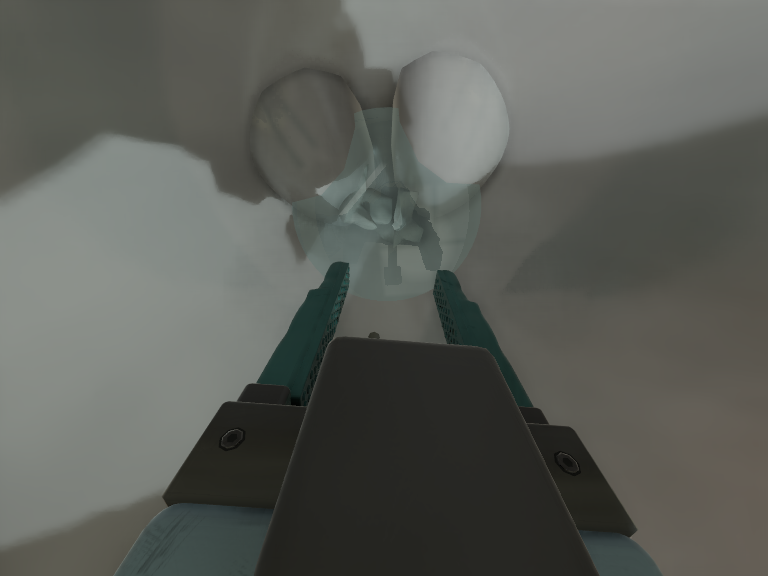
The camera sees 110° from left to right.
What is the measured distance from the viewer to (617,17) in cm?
6.3

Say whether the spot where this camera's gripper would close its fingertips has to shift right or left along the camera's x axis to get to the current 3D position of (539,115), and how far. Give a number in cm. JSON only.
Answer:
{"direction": "right", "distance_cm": 5.5}

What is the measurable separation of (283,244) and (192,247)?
0.189 ft

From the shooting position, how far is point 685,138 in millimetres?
71

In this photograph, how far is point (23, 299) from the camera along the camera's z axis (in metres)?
0.08

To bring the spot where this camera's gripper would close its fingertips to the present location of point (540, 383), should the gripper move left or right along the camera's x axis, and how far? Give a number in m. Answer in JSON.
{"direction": "right", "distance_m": 0.080}

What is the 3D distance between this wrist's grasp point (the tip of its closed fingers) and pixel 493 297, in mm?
66

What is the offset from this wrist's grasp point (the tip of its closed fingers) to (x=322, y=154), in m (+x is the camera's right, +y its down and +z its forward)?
(-0.037, -0.064, -0.027)

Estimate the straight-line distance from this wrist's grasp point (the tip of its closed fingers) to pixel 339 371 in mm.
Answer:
128

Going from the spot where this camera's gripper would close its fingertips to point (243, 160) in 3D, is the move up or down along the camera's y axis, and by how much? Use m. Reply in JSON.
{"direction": "up", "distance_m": 0.054}

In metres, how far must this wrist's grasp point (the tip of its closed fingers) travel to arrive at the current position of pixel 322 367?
0.13

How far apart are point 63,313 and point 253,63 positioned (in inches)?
4.11

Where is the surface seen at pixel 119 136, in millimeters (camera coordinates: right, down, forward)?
(-78, -45, 79)

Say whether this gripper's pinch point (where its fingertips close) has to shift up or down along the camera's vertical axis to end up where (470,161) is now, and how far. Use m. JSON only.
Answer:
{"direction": "up", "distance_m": 0.060}

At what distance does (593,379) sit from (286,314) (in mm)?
169

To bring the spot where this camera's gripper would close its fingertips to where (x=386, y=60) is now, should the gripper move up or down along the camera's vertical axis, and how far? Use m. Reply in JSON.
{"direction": "up", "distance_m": 0.095}

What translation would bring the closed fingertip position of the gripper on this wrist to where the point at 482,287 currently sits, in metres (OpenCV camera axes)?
(0.060, 0.006, 0.010)

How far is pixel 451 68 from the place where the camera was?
10.8 centimetres

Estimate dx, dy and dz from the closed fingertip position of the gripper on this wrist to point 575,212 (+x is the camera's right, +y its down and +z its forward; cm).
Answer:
(7.7, -2.6, -5.3)

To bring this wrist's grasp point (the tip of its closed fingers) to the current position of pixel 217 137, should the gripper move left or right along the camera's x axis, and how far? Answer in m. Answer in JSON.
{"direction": "left", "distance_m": 0.072}
